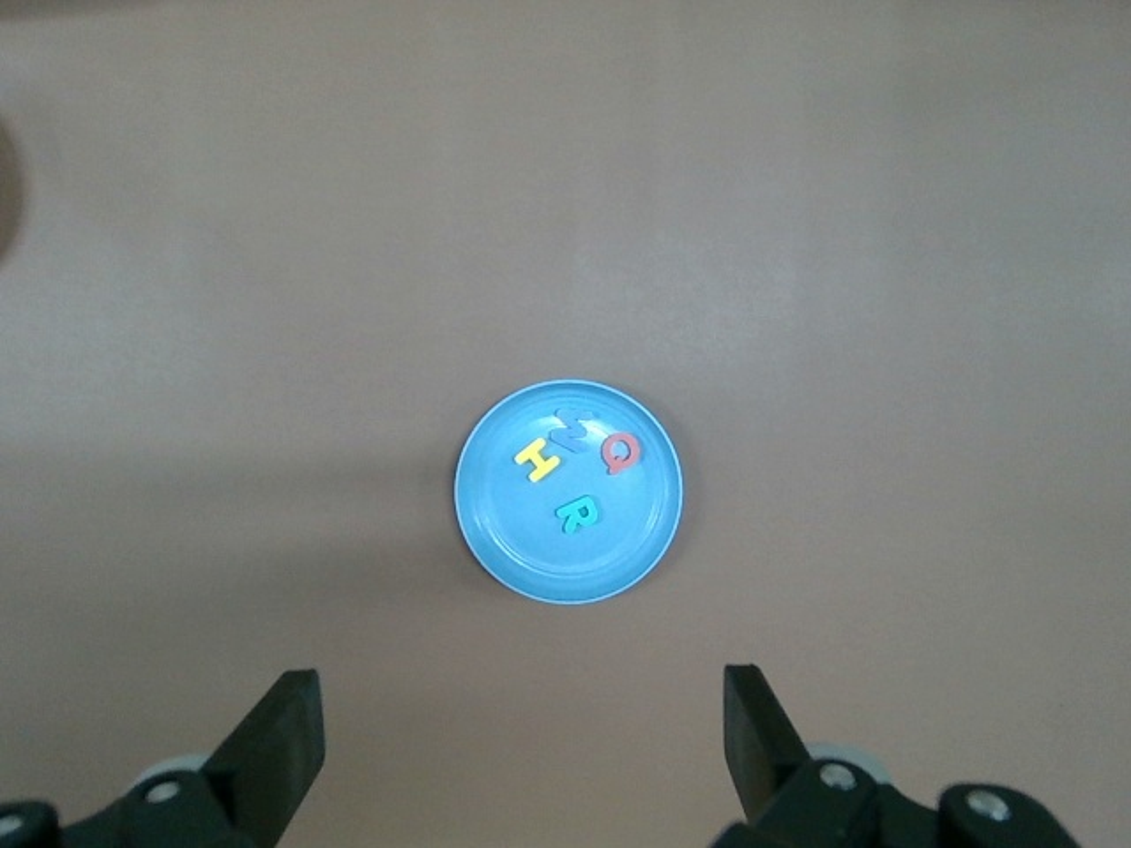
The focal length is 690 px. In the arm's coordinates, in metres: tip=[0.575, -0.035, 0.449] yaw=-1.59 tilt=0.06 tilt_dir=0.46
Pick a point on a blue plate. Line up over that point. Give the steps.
Blue plate: pixel (568, 476)
Going straight down, the gripper lands at: (566, 461)
Error right in the picture ~ 0.001 m
Error up in the picture ~ -0.013 m
Picture right, in the arm's axes = (cos(yaw), sin(yaw)) = (cos(-1.59), sin(-1.59)) = (-0.019, -1.000)
Picture up, in the arm's axes = (-sin(yaw), cos(yaw)) = (1.000, -0.019)
Move = error right * picture right + error up * picture up = 0.001 * (-0.019, -1.000) + (-0.013) * (1.000, -0.019) = (-0.013, -0.001) m
Goal = tip + move = (0.575, -0.035) + (-0.013, -0.001) = (0.562, -0.036) m
Length of the move = sqrt((-0.013)**2 + (-0.001)**2) = 0.013 m
Lined up to begin with (within 0.02 m)? 0.013 < 0.02, so yes
